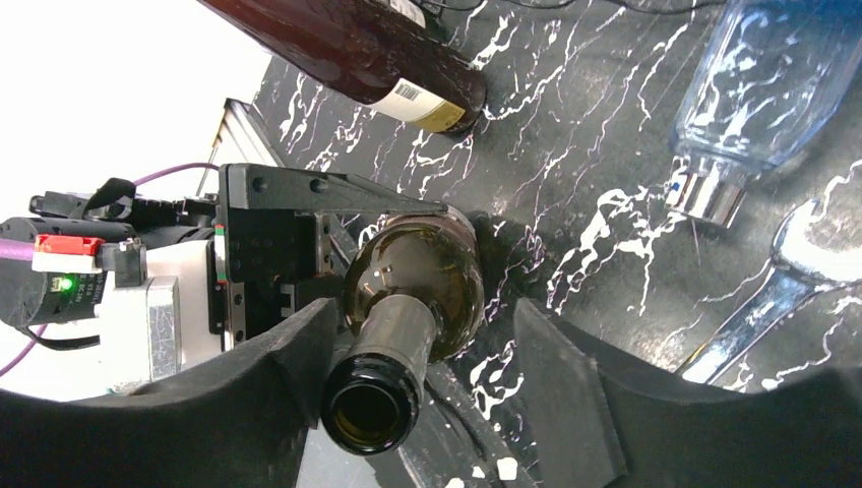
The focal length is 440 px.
Pulled directly away from the camera, would the wrench at 812,269 lead the way ahead of the wine bottle at 378,380?
1) no 2) yes
2) yes
With a dark bar growing down from the image's top, would the wine bottle at 378,380 stay uncovered longer than the wrench at 812,269?
1) yes 2) no
1) yes
With focus locked on the wrench at 812,269, does the wine bottle at 378,380 sit in front of the focus or behind the focus?
1) behind the focus 2) in front of the focus
2) in front of the focus
If a cover slid in from the right edge of the image, would the wrench at 812,269 be hidden after or before the wine bottle at 378,380?
1) after 2) before
2) before
To nudge the wrench at 812,269 with the gripper, which way should the gripper head, right or left, from the camera's view?
1) left 2) right
2) right
